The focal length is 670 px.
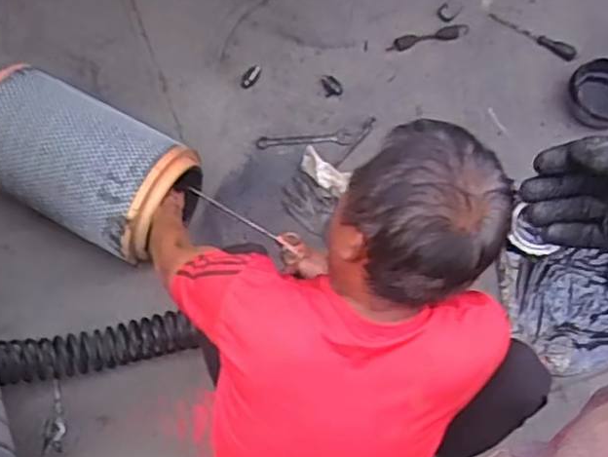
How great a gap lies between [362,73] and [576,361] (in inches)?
32.92

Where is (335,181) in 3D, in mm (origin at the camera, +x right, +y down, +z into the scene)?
(70, -101, 1574)

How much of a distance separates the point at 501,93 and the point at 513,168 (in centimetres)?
18.8

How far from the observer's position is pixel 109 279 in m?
1.586

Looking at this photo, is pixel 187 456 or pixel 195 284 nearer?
pixel 195 284

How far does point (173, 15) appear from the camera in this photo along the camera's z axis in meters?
1.790

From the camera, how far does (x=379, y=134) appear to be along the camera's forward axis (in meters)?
1.672

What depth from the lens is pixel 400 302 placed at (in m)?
0.834

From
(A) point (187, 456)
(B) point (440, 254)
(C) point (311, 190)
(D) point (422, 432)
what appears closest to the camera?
(B) point (440, 254)

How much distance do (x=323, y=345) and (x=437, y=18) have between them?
1.160 m

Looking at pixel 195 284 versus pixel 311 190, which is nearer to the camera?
pixel 195 284

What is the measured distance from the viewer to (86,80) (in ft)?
5.483

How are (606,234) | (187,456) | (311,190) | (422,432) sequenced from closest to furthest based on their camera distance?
(606,234) < (422,432) < (187,456) < (311,190)

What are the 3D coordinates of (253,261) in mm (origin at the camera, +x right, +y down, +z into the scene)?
(-70, 48, 928)

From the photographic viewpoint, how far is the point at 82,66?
1670mm

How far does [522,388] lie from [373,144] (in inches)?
31.62

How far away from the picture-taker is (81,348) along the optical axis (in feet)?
4.497

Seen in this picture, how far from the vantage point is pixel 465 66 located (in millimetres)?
1727

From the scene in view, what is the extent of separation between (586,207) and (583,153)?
59 mm

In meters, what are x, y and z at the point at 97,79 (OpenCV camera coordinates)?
(-0.503, -0.354, 1.670)

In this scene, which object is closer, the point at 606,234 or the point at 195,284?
the point at 606,234

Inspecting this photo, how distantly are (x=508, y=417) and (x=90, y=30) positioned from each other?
1387 mm

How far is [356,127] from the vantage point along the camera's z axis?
1681 mm
